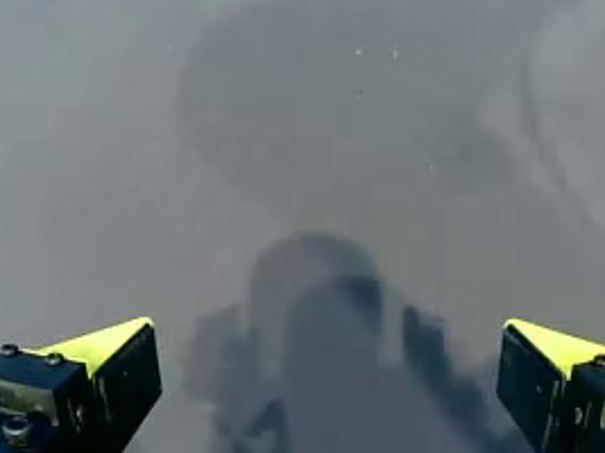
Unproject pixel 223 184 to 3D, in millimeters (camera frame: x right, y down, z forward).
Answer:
(-44, -23, 265)

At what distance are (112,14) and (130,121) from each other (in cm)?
9.0

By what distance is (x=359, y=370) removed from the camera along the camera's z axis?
0.789 feet

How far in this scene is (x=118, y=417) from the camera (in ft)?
0.307

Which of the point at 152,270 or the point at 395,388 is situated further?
the point at 152,270

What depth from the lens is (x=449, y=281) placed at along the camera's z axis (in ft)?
0.807

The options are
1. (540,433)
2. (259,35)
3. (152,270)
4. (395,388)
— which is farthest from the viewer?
(259,35)

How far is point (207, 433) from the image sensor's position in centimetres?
23.9

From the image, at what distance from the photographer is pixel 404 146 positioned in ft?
0.861

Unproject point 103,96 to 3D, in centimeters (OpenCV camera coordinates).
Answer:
(-13.0, -8.0, 28.3)

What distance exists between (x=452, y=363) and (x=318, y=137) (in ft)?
0.475

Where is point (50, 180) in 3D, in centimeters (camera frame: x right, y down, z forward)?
(-16.0, -2.4, 27.4)

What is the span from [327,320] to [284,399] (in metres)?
0.048

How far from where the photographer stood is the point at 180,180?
10.54 inches

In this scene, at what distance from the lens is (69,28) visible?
11.69 inches

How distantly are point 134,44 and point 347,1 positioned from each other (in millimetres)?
145

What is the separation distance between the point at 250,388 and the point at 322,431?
44 millimetres

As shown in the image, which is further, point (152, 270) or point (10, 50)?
point (10, 50)

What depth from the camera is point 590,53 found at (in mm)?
265

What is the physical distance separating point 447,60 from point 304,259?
0.148 meters

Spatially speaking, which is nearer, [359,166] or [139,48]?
[359,166]

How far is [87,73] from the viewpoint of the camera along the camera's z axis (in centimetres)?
28.7

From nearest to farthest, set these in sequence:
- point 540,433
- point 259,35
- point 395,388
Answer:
point 540,433, point 395,388, point 259,35
